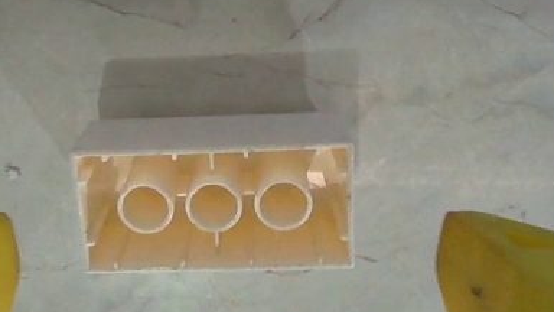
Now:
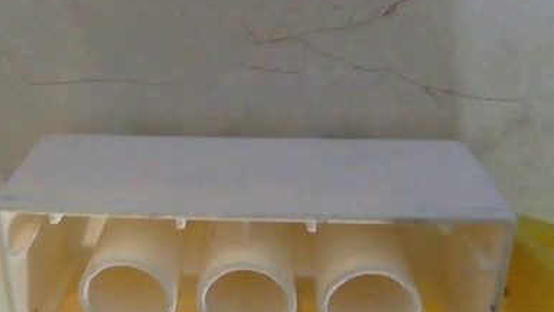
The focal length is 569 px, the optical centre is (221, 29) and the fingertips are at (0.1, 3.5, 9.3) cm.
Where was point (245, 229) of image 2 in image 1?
[211, 160]
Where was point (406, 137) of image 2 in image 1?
[310, 112]
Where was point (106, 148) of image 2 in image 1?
[127, 125]
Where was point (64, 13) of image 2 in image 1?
[100, 47]
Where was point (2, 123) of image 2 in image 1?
[61, 117]
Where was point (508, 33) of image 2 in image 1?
[362, 46]
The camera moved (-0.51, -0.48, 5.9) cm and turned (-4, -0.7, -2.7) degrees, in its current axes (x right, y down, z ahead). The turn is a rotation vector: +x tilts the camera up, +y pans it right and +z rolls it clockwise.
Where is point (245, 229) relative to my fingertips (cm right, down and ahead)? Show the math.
Match in image 1: (211, 160)
Lens distortion: small
Without the rotation = (211, 160) rotated by (4, 0.7, 2.7) degrees = (213, 118)
Disparity in y = 118 − 229 = -111 px
Pixels from centre = 118 − 29 = 89 px
Depth = (focal length × move down − pixels from centre × move ahead) / disparity = (569 × (-0.48) − 89 × 5.9) / (-111) = (-273.12 − 525.1) / (-111) = -798.22 / (-111) = 7.2 cm
Right of the camera = (x − centre x) × depth / focal length = (245 − 221) × 7.2 / 569 = 0.3 cm
Down from the camera = (y − centre y) × depth / focal length = (229 − 29) × 7.2 / 569 = 2.5 cm
From the fingertips = (right, down, depth) − fingertips = (0.3, 2.5, 7.2) − (0.1, 3.5, 9.3) = (0.2, -1.0, -2.1) cm
Between the fingers? maybe
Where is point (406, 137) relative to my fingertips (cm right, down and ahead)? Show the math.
Match in image 1: (310, 112)
Lens distortion: small
Without the rotation = (310, 112) rotated by (4, 0.7, 2.7) degrees = (313, 76)
Disparity in x = 313 − 406 = -93 px
Pixels from centre = 313 − 221 = 92 px
Depth = (focal length × move right − pixels from centre × move ahead) / disparity = (569 × (-0.51) − 92 × 5.9) / (-93) = (-290.19 − 542.8) / (-93) = -832.99 / (-93) = 9.0 cm
Right of the camera = (x − centre x) × depth / focal length = (406 − 221) × 9.0 / 569 = 2.9 cm
Down from the camera = (y − centre y) × depth / focal length = (137 − 29) × 9.0 / 569 = 1.7 cm
From the fingertips = (right, down, depth) − fingertips = (2.9, 1.7, 9.0) − (0.1, 3.5, 9.3) = (2.8, -1.8, -0.3) cm
Between the fingers? maybe
